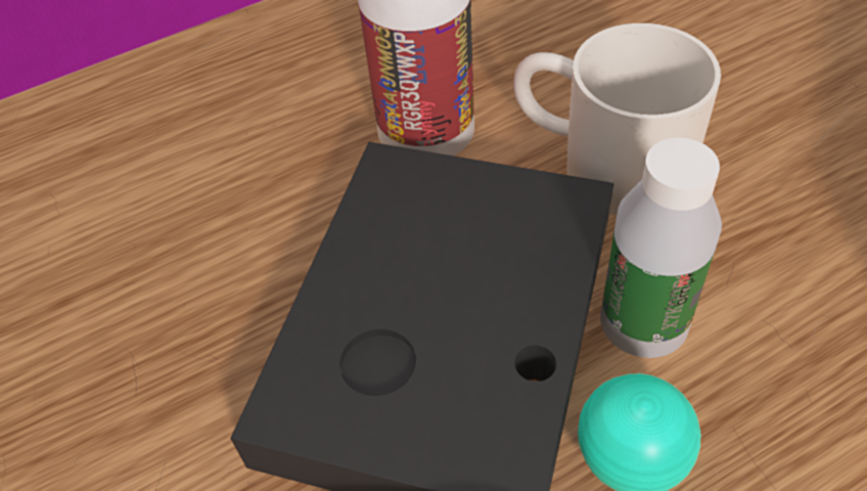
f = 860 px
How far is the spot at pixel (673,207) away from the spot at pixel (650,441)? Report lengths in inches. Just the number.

4

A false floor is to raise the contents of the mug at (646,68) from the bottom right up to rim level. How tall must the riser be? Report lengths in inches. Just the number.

3

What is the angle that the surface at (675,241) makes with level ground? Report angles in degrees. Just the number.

67

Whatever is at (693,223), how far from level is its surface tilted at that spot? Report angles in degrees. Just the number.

67

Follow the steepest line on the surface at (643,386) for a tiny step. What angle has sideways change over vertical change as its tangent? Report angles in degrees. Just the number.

65

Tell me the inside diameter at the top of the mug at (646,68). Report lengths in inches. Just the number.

3

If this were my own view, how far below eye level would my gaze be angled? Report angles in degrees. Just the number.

52

